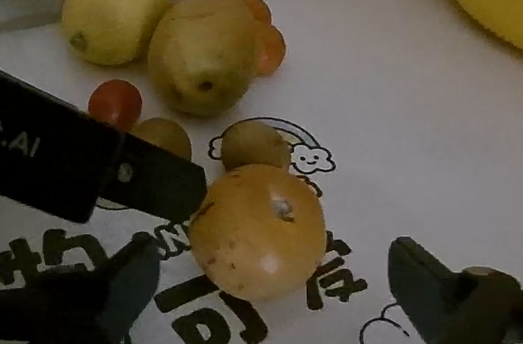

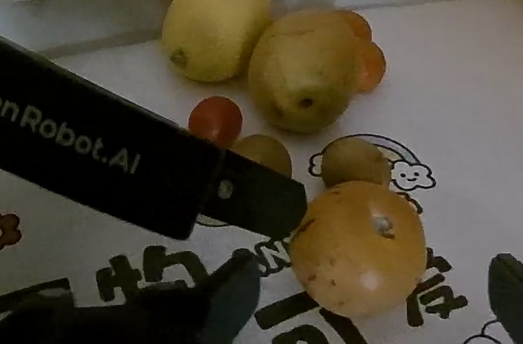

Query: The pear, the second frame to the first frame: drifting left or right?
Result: left
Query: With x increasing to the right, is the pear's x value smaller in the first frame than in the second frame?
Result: yes
